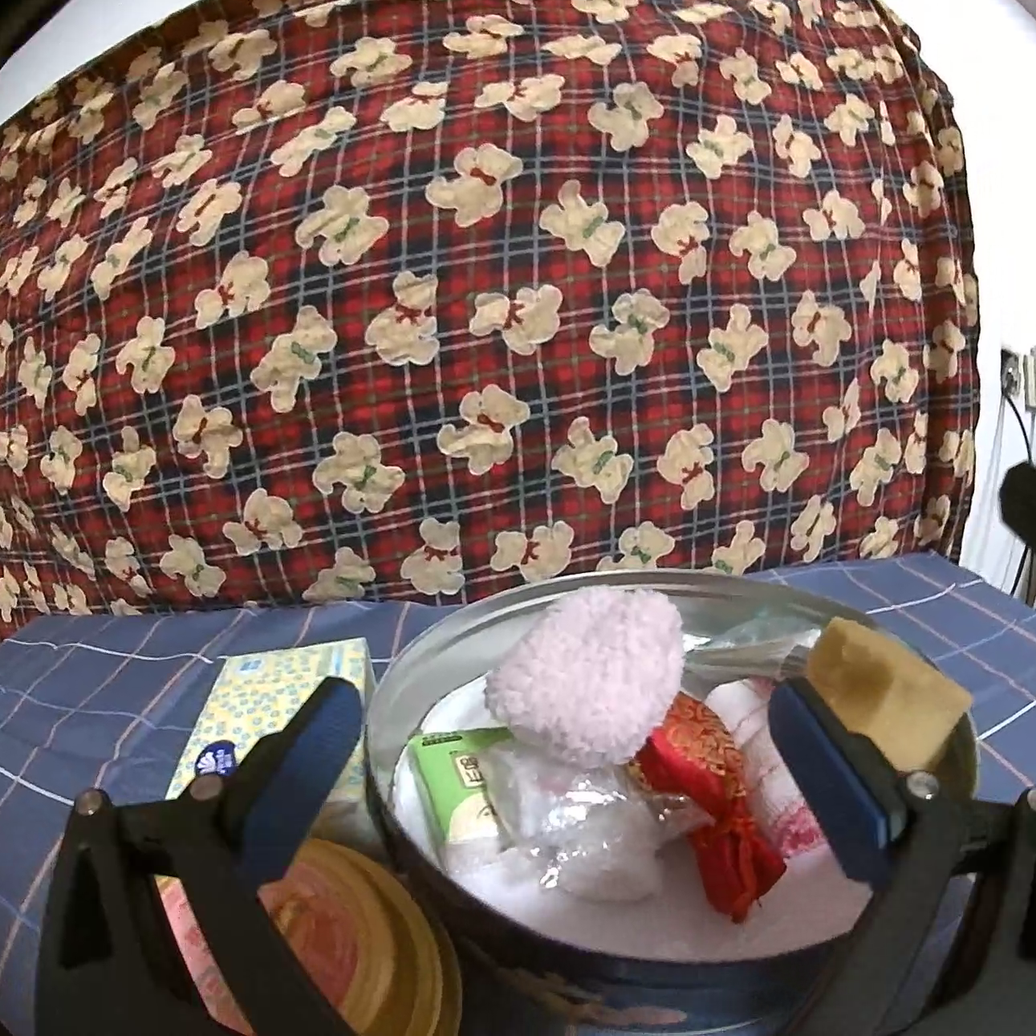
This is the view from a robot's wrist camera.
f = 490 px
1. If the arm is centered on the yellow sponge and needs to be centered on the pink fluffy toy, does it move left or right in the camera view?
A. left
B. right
A
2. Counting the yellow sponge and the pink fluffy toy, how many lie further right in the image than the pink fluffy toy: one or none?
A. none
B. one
B
